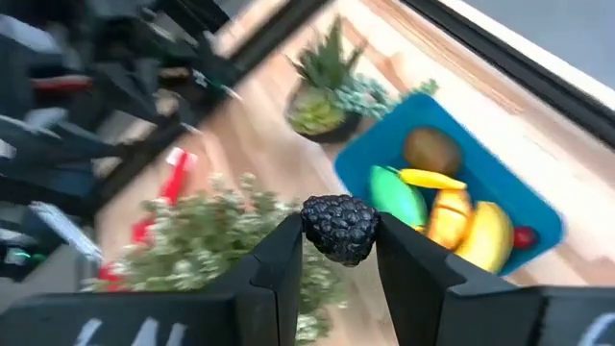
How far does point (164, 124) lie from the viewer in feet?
2.085

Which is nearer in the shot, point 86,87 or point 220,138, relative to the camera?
point 86,87

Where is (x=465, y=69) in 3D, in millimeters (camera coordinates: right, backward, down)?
(185, -379, -127)

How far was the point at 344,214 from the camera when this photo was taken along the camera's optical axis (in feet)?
0.330

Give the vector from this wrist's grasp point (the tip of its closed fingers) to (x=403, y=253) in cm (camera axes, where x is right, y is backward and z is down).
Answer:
(1.2, 3.2, 0.1)

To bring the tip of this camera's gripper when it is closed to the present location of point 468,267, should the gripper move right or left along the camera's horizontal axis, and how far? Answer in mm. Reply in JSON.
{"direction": "right", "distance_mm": 23}

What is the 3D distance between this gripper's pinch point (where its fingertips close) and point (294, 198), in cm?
33.2

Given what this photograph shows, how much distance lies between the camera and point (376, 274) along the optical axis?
0.346 m

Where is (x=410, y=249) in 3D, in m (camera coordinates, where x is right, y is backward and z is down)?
(0.024, -0.076, 0.019)

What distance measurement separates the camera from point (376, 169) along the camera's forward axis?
0.359 m

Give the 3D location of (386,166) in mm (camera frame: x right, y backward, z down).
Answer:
(87, -371, -8)

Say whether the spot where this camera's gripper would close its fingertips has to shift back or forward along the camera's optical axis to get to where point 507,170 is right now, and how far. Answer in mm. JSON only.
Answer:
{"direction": "forward", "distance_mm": 152}

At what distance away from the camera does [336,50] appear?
36.3 centimetres

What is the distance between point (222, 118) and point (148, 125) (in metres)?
0.236

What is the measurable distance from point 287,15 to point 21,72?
0.416m

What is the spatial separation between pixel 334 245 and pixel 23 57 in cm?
37.2

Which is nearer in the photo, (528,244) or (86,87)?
(528,244)

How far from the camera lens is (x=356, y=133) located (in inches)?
16.74

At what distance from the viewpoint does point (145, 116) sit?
35.7 cm

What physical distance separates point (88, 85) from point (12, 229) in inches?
25.79

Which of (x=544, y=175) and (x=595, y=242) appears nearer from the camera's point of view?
(x=595, y=242)

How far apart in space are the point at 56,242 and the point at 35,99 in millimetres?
592

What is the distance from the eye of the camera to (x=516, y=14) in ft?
1.206

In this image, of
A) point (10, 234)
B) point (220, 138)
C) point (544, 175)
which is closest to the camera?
point (544, 175)

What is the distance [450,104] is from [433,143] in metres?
0.084

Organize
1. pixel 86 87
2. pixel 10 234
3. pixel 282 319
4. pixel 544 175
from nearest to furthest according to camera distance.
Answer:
pixel 282 319
pixel 544 175
pixel 86 87
pixel 10 234

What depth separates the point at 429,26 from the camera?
42.7cm
